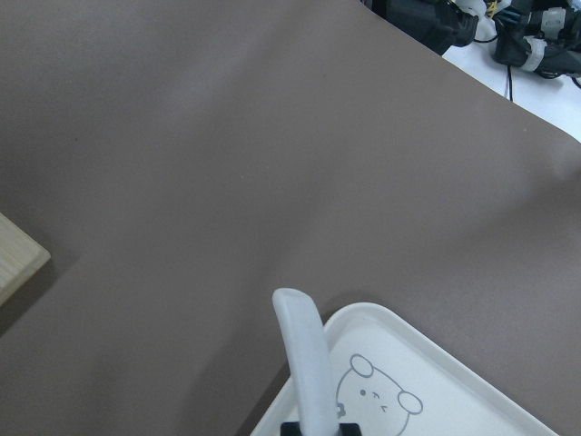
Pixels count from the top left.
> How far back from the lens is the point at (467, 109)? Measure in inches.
About 15.6 inches.
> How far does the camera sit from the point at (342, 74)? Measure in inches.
About 15.2 inches.
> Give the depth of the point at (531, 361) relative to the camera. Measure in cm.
About 31.7 centimetres.
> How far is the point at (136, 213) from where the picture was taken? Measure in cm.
About 30.6 centimetres.
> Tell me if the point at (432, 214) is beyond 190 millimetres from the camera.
Yes.
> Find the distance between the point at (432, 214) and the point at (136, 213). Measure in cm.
About 23.2 centimetres.
